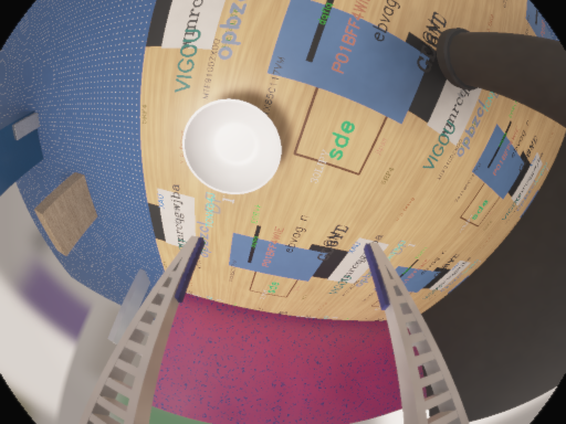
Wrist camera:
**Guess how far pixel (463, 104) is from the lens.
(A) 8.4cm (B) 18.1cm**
(B)

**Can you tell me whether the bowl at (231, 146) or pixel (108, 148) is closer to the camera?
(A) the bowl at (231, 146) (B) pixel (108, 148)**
(A)

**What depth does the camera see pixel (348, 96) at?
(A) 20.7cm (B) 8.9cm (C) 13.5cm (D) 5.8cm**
(A)

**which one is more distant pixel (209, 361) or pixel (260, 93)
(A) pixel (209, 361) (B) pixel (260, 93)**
(A)

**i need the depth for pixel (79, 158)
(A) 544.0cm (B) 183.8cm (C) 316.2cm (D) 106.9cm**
(D)

